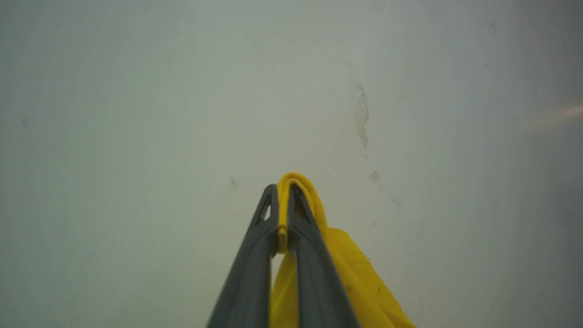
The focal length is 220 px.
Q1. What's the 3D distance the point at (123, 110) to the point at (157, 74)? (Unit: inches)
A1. about 2.1 in

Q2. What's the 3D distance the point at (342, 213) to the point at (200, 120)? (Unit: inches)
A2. about 7.5 in

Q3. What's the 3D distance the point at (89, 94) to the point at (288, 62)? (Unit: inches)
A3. about 8.5 in

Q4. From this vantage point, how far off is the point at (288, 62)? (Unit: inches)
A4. about 10.6 in

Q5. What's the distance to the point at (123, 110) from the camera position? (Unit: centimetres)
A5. about 23.3 cm

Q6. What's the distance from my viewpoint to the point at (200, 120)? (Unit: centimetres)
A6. about 24.4 cm

